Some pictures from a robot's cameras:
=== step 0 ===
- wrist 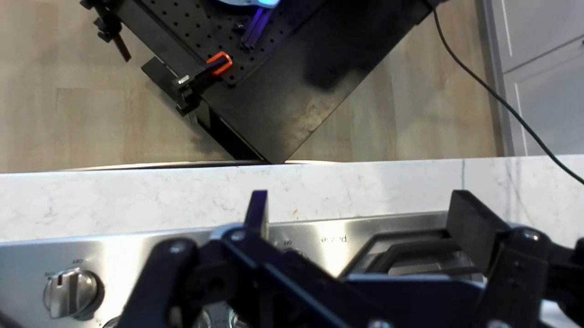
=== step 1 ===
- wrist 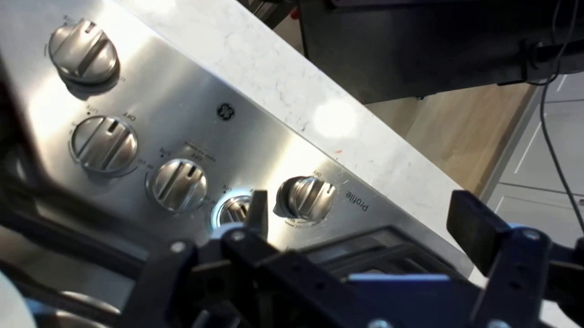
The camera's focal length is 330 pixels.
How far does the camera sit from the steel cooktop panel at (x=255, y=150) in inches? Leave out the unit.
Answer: 12.4
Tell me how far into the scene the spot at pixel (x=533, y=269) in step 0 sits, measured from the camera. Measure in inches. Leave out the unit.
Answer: 3.6
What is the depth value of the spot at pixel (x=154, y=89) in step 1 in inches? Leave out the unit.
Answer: 10.9
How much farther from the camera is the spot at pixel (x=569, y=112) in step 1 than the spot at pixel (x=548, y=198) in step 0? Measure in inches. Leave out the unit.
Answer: 45.9
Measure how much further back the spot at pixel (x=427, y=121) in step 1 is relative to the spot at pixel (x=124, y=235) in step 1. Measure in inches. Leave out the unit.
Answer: 55.6
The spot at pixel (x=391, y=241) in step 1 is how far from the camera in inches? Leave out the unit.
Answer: 15.3
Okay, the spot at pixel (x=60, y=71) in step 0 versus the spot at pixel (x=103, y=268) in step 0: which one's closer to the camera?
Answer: spot at pixel (x=103, y=268) in step 0
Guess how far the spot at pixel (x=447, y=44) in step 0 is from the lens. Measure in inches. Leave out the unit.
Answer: 70.4
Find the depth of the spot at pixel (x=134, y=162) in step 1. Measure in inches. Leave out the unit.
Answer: 10.8
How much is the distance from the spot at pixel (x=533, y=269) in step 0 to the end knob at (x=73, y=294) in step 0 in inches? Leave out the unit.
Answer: 14.0
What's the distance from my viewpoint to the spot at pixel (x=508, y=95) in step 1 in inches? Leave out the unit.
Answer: 75.9
